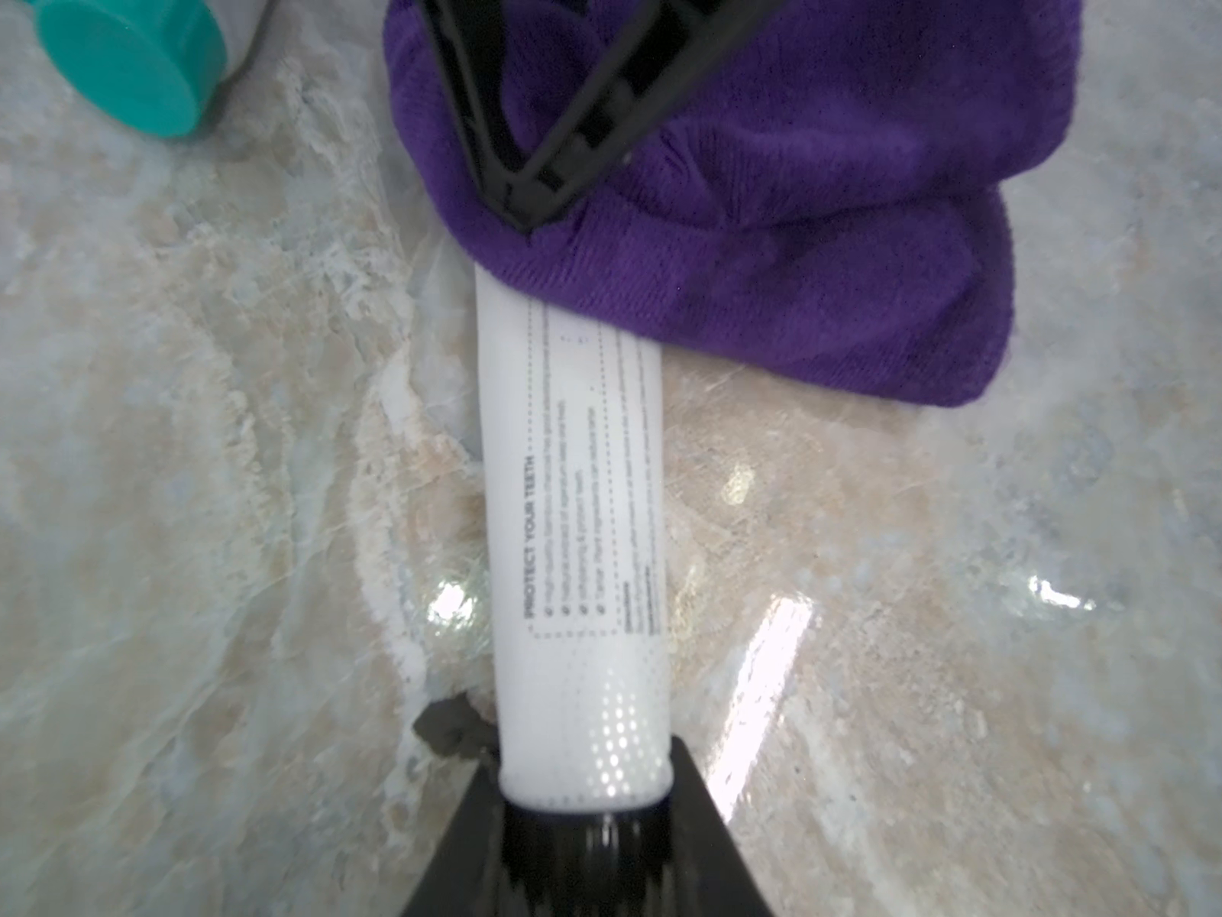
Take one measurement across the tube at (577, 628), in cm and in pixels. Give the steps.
Real size ≈ 8.2 cm
Endpoints: (567, 312), (583, 813)
Apparent size = √((583 - 567)² + (813 - 312)²) = 501 px
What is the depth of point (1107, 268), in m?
0.147
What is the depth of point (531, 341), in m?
0.104
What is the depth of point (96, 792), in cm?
9.1
